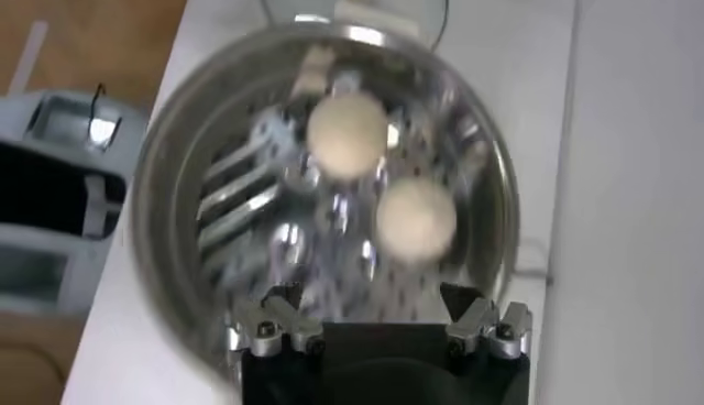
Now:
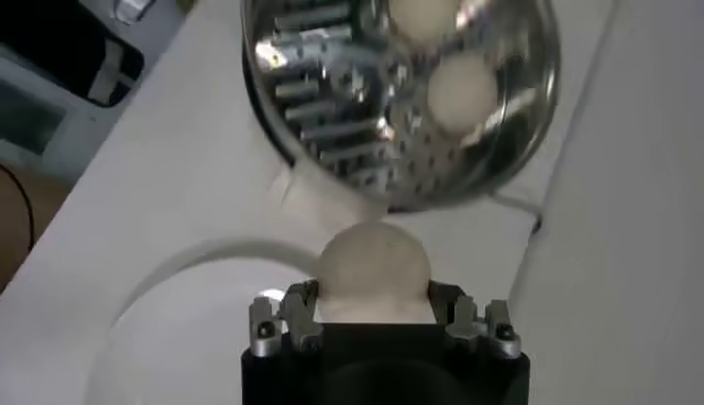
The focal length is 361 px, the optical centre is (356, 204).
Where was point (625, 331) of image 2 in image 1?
[684, 371]
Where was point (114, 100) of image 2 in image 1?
[108, 230]
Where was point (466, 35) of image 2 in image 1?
[405, 146]
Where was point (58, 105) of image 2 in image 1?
[59, 250]
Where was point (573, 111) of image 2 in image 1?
[558, 140]
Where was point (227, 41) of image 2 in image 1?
hidden
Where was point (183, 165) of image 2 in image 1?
[161, 341]
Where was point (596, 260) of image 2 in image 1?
[626, 301]
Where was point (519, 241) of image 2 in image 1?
[534, 303]
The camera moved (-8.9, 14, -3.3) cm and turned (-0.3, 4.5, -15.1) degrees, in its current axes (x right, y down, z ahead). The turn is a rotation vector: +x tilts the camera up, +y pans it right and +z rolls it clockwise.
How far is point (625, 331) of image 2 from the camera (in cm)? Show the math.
Match in image 1: (684, 371)
Lens distortion: small
Without the rotation = (684, 371) rotated by (0.3, -4.5, 15.1) degrees = (585, 430)
Shift in y = 430 - 331 = 99 px
Pixels from centre = 430 - 204 = 226 px
Depth = (focal length * move down - pixels from centre * move ahead) / shift = (361 * 14 - 226 * (-3.3)) / 99 = (5054 - (-745.8)) / 99 = 5799.8 / 99 = 58.6 cm
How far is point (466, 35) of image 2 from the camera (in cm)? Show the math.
Match in image 1: (405, 146)
Lens distortion: small
Without the rotation = (405, 146) rotated by (0.3, -4.5, 15.1) degrees = (390, 156)
Shift in y = 156 - 35 = 121 px
Pixels from centre = 156 - 204 = -48 px
Depth = (focal length * move down - pixels from centre * move ahead) / shift = (361 * 14 - (-48) * (-3.3)) / 121 = (5054 - 158.4) / 121 = 4895.6 / 121 = 40.5 cm
